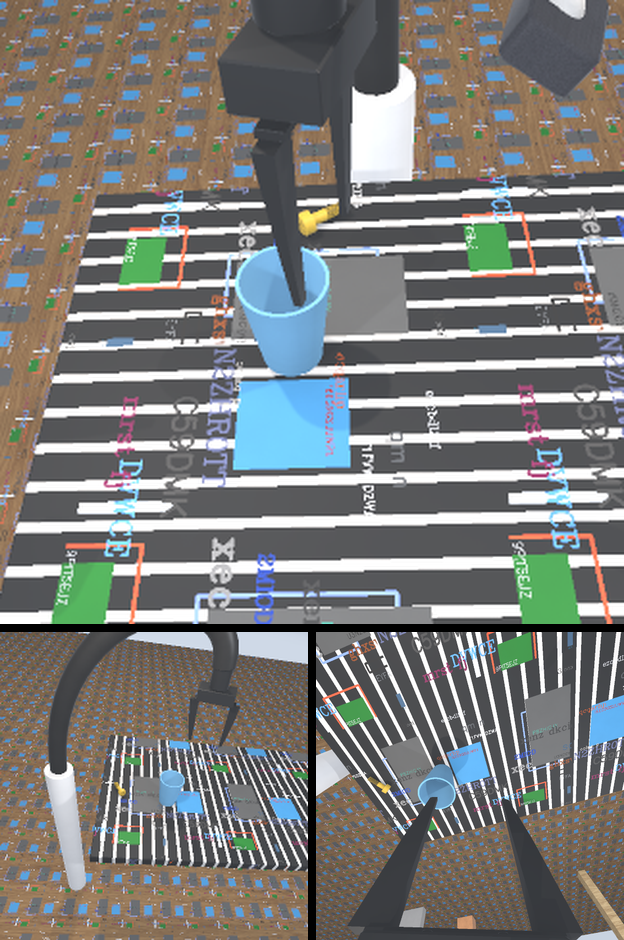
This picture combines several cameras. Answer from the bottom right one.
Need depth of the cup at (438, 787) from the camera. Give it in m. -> Looks like 0.383 m.
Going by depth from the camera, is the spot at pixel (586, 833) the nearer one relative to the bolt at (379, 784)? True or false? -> false
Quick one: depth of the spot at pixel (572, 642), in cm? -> About 28.0 cm from the camera.
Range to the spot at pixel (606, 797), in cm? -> Somewhere near 146.6 cm.
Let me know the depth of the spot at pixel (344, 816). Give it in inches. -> The spot at pixel (344, 816) sits about 56.2 in away.
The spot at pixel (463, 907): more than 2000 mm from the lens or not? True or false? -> true
